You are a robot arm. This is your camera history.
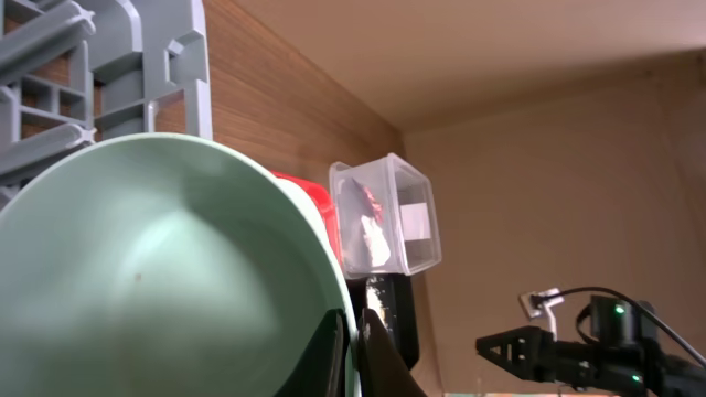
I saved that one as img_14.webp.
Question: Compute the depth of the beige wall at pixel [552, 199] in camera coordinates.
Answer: about 0.935 m

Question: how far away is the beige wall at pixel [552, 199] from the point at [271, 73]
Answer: about 0.804 m

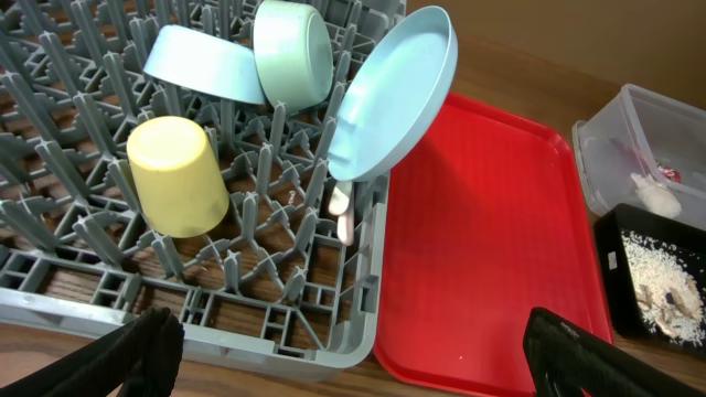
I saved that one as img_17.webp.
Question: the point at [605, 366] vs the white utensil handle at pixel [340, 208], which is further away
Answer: the white utensil handle at pixel [340, 208]

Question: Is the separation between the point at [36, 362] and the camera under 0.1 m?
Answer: nope

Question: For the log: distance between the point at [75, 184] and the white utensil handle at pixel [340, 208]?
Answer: about 0.233 m

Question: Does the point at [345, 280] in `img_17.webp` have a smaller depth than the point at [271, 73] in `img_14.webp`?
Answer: yep

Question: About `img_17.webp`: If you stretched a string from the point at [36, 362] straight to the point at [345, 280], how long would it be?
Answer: about 0.259 m

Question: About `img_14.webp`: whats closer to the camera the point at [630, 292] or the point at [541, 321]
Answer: the point at [541, 321]

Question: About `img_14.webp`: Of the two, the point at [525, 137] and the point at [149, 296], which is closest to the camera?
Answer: the point at [149, 296]

